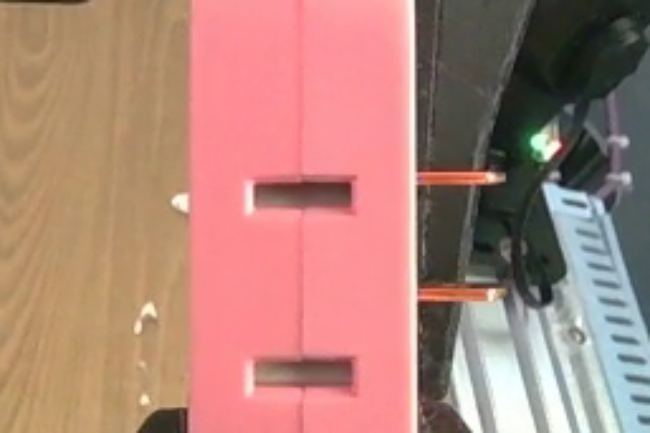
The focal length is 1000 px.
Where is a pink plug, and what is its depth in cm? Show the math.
Pixel: (304, 254)
Edges: (190, 273), (416, 273)
Apparent span = 416 - 190 = 226 px
Real span ~ 1.6 cm
Distance = focal length * real span / apparent span = 1000 * 1.6 / 226 = 7.1 cm
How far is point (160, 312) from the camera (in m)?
0.398
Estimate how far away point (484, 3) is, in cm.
12.2
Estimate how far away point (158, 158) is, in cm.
45.1
